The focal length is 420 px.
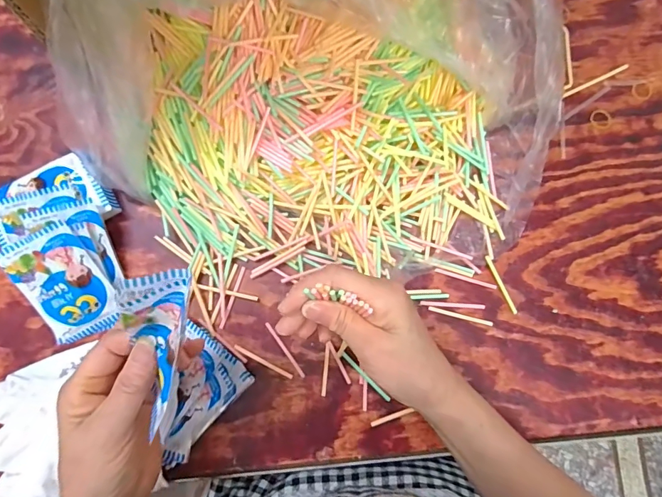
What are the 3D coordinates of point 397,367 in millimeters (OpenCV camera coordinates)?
(44, 76, 275)

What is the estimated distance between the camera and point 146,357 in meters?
0.282

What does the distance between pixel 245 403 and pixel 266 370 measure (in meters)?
0.035

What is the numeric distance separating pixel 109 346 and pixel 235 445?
17.7 cm

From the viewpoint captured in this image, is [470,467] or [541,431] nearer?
[470,467]

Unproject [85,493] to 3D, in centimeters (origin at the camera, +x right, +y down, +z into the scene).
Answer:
(-14.8, 14.7, 26.7)

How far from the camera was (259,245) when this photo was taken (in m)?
0.421

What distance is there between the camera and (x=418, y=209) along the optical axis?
1.347 ft

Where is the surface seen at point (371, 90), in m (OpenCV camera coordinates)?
(0.039, -0.150, 0.392)

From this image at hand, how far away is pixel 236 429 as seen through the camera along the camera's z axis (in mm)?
403

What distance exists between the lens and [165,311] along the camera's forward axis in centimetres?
26.4

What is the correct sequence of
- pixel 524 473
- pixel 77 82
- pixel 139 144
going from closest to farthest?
pixel 524 473
pixel 77 82
pixel 139 144

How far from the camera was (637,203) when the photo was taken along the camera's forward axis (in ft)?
1.363

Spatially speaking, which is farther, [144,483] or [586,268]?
[586,268]

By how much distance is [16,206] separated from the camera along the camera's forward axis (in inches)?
15.57

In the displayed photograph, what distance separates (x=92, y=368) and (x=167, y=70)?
0.870 feet

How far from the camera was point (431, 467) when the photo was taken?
404 millimetres

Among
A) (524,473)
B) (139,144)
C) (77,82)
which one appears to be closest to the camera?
(524,473)

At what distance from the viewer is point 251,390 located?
1.343 ft

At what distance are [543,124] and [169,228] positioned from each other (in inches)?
14.38

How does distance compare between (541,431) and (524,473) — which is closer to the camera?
(524,473)

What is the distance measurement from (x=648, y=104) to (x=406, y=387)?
0.405 meters

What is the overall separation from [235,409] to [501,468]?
236 millimetres
